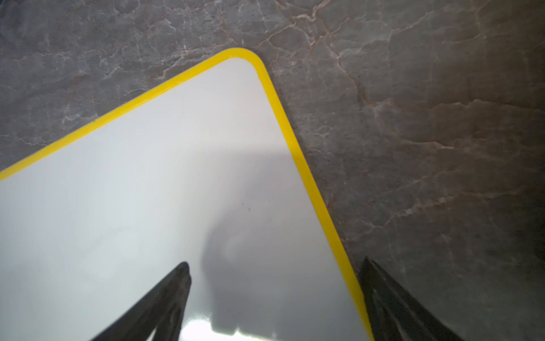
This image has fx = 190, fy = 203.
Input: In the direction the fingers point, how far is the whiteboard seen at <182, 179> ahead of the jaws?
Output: About 4.0 cm.
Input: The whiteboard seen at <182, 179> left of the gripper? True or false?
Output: True.
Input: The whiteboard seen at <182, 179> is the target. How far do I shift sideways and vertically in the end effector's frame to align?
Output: 5.8 cm left; 2.8 cm up.
